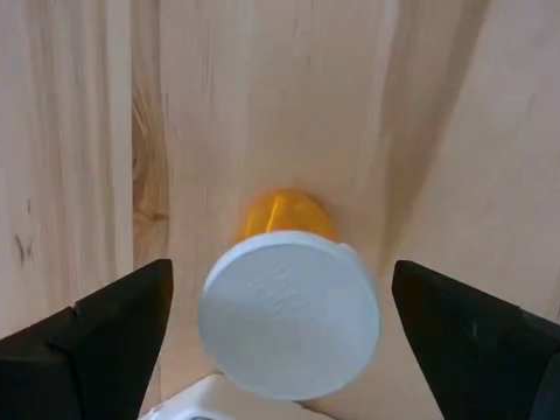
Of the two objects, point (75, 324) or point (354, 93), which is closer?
point (75, 324)

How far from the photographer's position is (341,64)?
0.14 metres

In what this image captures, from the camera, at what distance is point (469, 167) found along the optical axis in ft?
0.49

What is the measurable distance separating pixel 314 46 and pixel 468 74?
0.06 metres

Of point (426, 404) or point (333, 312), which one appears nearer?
point (333, 312)

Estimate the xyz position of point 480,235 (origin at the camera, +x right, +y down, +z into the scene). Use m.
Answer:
(0.081, 0.010, 0.157)

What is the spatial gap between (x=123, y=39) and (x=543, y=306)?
201mm

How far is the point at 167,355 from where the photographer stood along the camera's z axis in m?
0.17

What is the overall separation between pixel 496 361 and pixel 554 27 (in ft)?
0.42

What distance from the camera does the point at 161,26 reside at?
13.6 centimetres

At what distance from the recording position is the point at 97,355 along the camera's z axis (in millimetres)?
63

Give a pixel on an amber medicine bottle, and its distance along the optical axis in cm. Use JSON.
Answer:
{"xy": [288, 306], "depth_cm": 9.0}

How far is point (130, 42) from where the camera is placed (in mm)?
137

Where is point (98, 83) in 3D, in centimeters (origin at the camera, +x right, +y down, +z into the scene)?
(-7.0, -4.9, 14.0)

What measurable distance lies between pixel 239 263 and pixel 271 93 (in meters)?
0.08

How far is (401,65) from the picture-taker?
14.0cm

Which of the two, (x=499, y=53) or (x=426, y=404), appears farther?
(x=426, y=404)

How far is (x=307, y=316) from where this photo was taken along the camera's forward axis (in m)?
0.09
